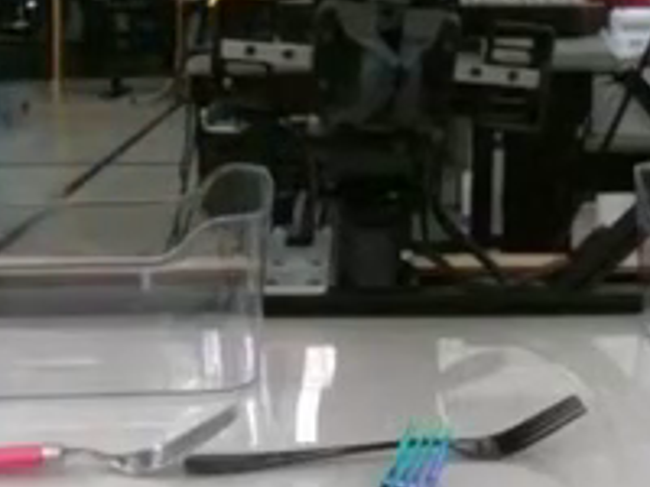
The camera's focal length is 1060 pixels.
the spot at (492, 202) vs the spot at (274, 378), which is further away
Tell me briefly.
The spot at (492, 202) is the farther one.
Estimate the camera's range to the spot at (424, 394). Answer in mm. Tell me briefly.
The depth is 591mm.
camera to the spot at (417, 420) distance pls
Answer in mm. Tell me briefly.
556mm or so.
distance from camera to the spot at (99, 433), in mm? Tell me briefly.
548mm from the camera.
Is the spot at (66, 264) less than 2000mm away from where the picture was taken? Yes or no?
yes
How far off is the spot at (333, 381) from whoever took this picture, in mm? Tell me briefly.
That's 612mm.
